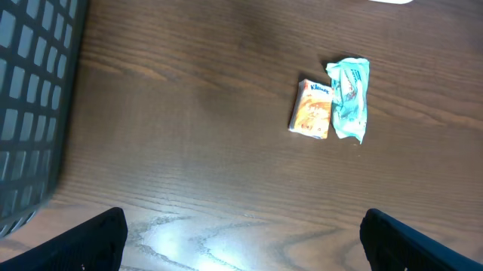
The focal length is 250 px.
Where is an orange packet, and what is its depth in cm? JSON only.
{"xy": [311, 116], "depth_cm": 33.3}
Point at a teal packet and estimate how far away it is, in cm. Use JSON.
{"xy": [348, 71], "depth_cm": 33.8}
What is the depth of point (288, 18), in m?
0.37
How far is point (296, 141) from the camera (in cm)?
36.3
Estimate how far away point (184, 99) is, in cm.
34.3
